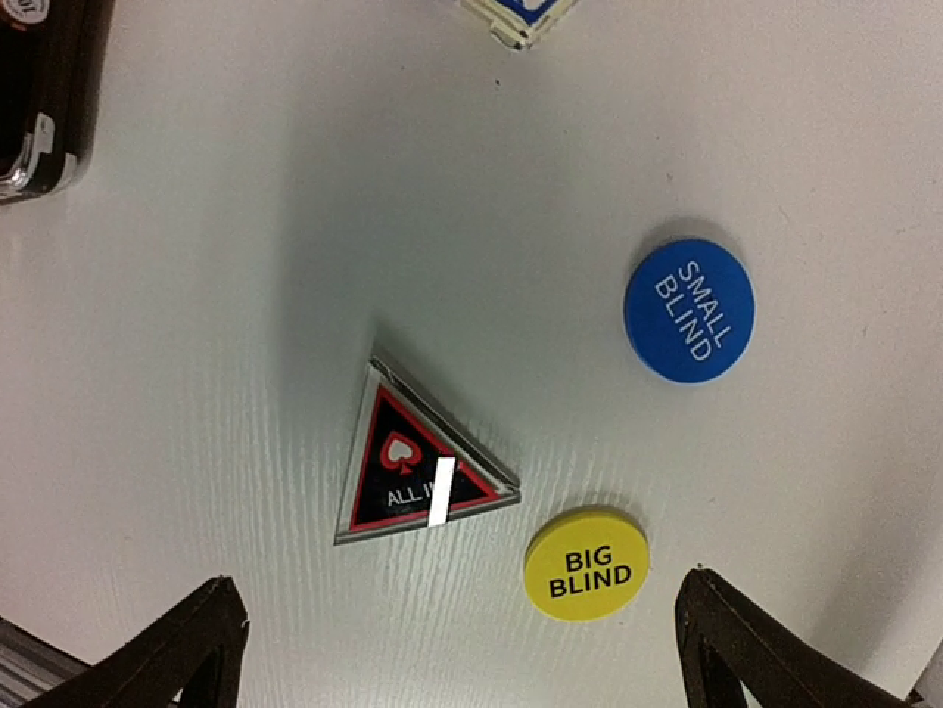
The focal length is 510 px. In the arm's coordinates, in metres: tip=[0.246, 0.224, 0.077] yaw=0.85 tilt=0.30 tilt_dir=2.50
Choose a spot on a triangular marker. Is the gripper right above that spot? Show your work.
Triangular marker: at (404, 434)
Spot straight below the gripper: (462, 471)
Error right in the image ≈ -0.020 m
Error up in the image ≈ 0.013 m
Image right, in the arm's axes = (cos(yaw), sin(yaw)) = (cos(0.85), sin(0.85)) = (0.660, 0.751)
Image up, in the arm's axes = (-sin(yaw), cos(yaw)) = (-0.751, 0.660)
Move = error right * image right + error up * image up = -0.020 * (0.660, 0.751) + 0.013 * (-0.751, 0.660) = (-0.023, -0.006) m
Goal = tip + move = (0.246, 0.224) + (-0.023, -0.006) = (0.223, 0.218) m
Distance to move = sqrt((-0.023)^2 + (-0.006)^2) = 0.024 m
Lined up (within 0.02 m)? 0.024 >= 0.02, so no
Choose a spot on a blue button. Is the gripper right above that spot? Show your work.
Blue button: at (688, 295)
Spot straight below the gripper: (462, 471)
Error right in the image ≈ 0.078 m
Error up in the image ≈ 0.059 m
Image right, in the arm's axes = (cos(yaw), sin(yaw)) = (cos(0.85), sin(0.85)) = (0.660, 0.751)
Image up, in the arm's axes = (-sin(yaw), cos(yaw)) = (-0.751, 0.660)
Move = error right * image right + error up * image up = 0.078 * (0.660, 0.751) + 0.059 * (-0.751, 0.660) = (0.007, 0.098) m
Goal = tip + move = (0.246, 0.224) + (0.007, 0.098) = (0.253, 0.322) m
Distance to move = sqrt(0.007^2 + 0.098^2) = 0.098 m
Lined up (within 0.02 m)? 0.098 >= 0.02, so no
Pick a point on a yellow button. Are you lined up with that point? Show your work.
Yellow button: at (587, 559)
Spot straight below the gripper: (462, 471)
Error right in the image ≈ 0.046 m
Error up in the image ≈ -0.039 m
Image right, in the arm's axes = (cos(yaw), sin(yaw)) = (cos(0.85), sin(0.85)) = (0.660, 0.751)
Image up, in the arm's axes = (-sin(yaw), cos(yaw)) = (-0.751, 0.660)
Move = error right * image right + error up * image up = 0.046 * (0.660, 0.751) + (-0.039) * (-0.751, 0.660) = (0.060, 0.009) m
Goal = tip + move = (0.246, 0.224) + (0.060, 0.009) = (0.306, 0.233) m
Distance to move = sqrt(0.060^2 + 0.009^2) = 0.061 m
Lined up (within 0.02 m)? 0.061 >= 0.02, so no
